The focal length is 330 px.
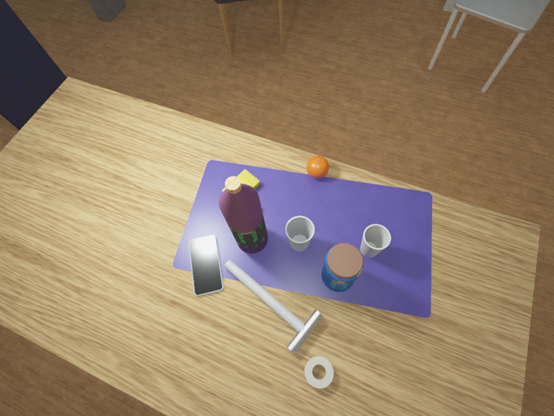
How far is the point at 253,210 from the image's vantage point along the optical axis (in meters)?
0.69

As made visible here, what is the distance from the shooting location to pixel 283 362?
781 millimetres

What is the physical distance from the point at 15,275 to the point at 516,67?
2970 mm

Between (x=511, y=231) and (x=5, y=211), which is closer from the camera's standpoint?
(x=511, y=231)

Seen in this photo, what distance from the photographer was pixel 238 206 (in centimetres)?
67.0

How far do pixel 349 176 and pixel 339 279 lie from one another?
1.212ft

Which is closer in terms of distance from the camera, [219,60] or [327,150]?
[327,150]

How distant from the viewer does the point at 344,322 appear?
81.2 cm

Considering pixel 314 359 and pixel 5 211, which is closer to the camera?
pixel 314 359

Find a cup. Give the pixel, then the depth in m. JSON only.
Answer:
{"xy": [299, 232], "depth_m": 0.900}

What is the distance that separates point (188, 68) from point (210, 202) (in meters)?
1.84

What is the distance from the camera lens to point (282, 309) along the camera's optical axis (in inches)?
31.81

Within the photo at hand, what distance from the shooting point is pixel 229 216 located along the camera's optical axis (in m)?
0.69

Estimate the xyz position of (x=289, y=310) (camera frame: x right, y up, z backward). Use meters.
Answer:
(0.030, -0.254, -0.812)

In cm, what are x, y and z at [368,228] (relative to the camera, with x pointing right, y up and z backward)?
(22.4, -5.0, -81.1)

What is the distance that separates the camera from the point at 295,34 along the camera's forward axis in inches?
99.81

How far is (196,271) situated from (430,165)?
1.64 meters

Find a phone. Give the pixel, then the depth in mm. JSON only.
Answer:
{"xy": [206, 265], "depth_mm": 883}

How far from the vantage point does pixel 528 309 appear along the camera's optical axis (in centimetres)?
80.2

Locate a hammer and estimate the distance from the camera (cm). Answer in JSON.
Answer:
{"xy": [278, 308], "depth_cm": 80.9}
